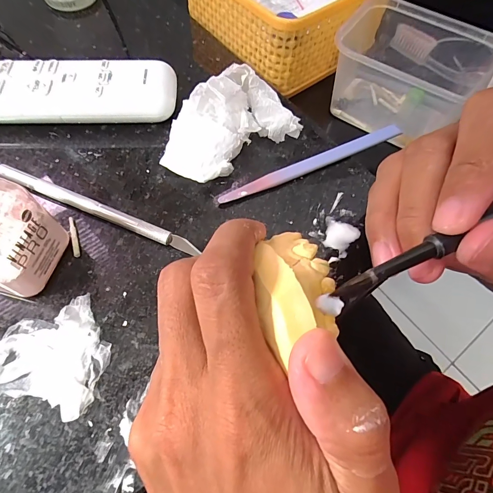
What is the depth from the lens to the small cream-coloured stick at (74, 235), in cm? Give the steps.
Edge pixels: (71, 216), (78, 258)
Physical size across the line of sight ≈ 2.4 cm
Size in pixels = √((78 - 71)² + (258 - 216)²) = 43 px
Focal length ≈ 320 px
Distance = focal length × physical size / size in pixels = 320 × 2.4 / 43 = 17.9 cm
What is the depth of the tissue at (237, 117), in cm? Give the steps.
Edge pixels: (159, 162), (278, 97)
Physical size across the line of sight ≈ 8.6 cm
Size in pixels = √((278 - 159)² + (162 - 97)²) = 136 px
Distance = focal length × physical size / size in pixels = 320 × 8.6 / 136 = 20.2 cm
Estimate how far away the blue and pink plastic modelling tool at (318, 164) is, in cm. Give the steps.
Edge pixels: (217, 202), (399, 129)
Physical size across the line of sight ≈ 12.9 cm
Size in pixels = √((399 - 217)² + (202 - 129)²) = 196 px
Distance = focal length × physical size / size in pixels = 320 × 12.9 / 196 = 21.1 cm
